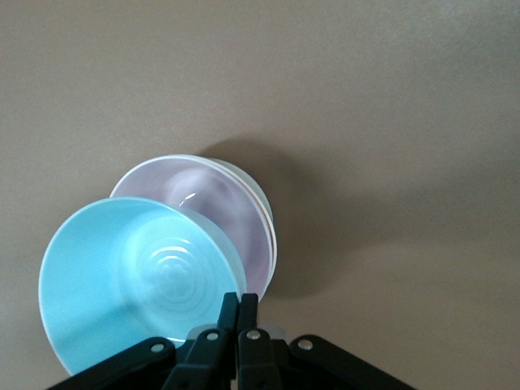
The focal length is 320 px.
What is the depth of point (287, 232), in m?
0.23
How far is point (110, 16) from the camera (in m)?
0.21
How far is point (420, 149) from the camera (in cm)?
19.8
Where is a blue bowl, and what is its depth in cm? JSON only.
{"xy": [136, 270], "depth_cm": 19.9}
